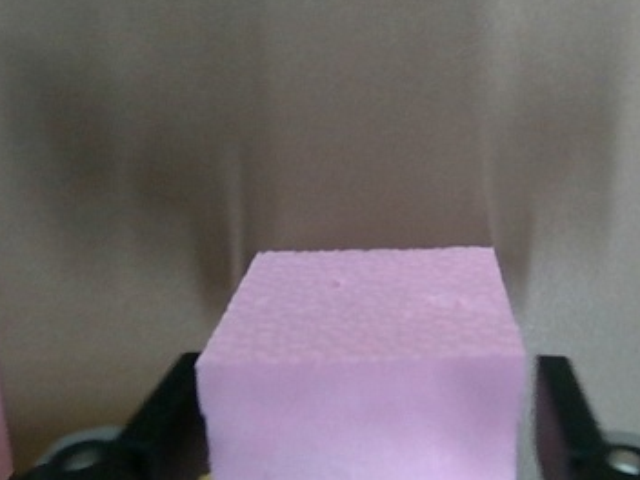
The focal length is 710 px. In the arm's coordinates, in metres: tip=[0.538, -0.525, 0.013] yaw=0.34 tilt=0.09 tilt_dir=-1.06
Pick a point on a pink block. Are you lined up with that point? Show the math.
Pink block: pixel (360, 400)
Spot straight below the gripper: (374, 408)
Error right in the picture ≈ 0.001 m
Error up in the picture ≈ 0.026 m
Picture right, in the arm's axes = (cos(yaw), sin(yaw)) = (cos(0.34), sin(0.34)) = (0.943, 0.333)
Picture up, in the arm's axes = (-sin(yaw), cos(yaw)) = (-0.333, 0.943)
Move = error right · picture right + error up · picture up = 0.001 · (0.943, 0.333) + 0.026 · (-0.333, 0.943) = (-0.008, 0.025) m
Goal = tip + move = (0.538, -0.525) + (-0.008, 0.025) = (0.530, -0.500) m
Distance to move = √((-0.008)² + 0.025²) = 0.026 m
Lined up (within 0.02 m)? 0.026 ≥ 0.02, so no
